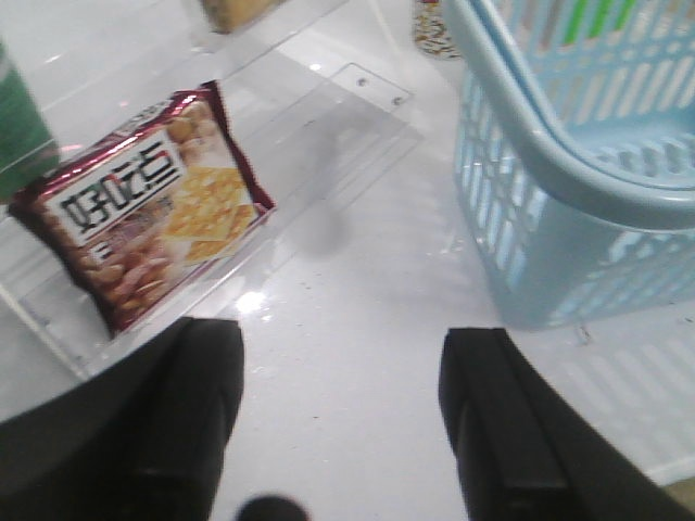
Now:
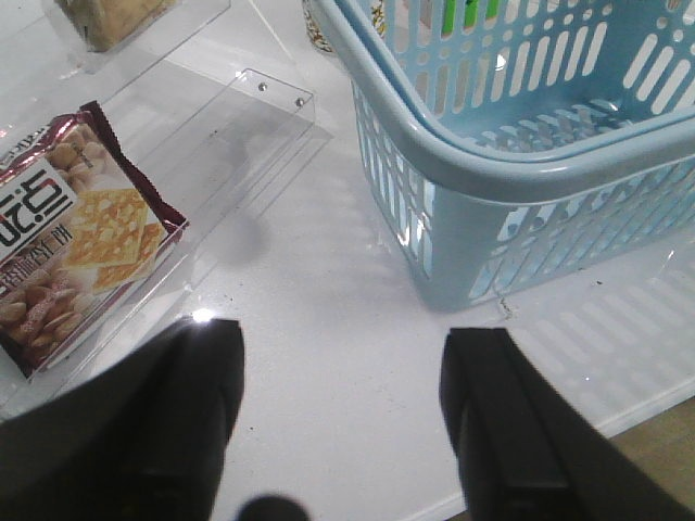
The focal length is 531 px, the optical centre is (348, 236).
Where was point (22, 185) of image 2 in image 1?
[140, 153]
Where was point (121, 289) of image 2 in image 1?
[207, 264]
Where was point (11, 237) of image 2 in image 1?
[122, 201]
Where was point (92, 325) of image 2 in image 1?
[177, 295]
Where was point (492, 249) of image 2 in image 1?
[590, 271]
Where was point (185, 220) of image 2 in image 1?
[274, 205]
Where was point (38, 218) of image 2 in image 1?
[148, 187]
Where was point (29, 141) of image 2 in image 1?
[151, 112]
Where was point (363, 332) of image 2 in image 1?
[436, 338]
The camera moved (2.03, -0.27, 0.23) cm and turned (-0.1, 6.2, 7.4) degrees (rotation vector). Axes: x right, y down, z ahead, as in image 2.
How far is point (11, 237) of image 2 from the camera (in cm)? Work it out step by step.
Same point in image 1: (122, 201)
Lens distortion: small
With the camera's turn undone = (122, 201) rotated by (0.1, -6.2, -7.4) degrees = (48, 233)
Parallax in x = 48 - 11 = 37 px
Pixels from centre = 48 - 348 = -300 px
Depth = (focal length × move right - pixels from centre × move ahead) / parallax = (531 × 2.03 - (-300) × 0.23) / 37 = (1077.93 - (-69)) / 37 = 1146.93 / 37 = 31.0 cm
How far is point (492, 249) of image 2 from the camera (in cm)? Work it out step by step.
Same point in image 1: (590, 271)
Lens distortion: small
With the camera's turn undone = (590, 271) rotated by (0.1, -6.2, -7.4) degrees = (526, 242)
Parallax in x = 526 - 492 = 34 px
Pixels from centre = 526 - 348 = 178 px
Depth = (focal length × move right - pixels from centre × move ahead) / parallax = (531 × 2.03 - 178 × 0.23) / 34 = (1077.93 - 40.94) / 34 = 1036.99 / 34 = 30.5 cm
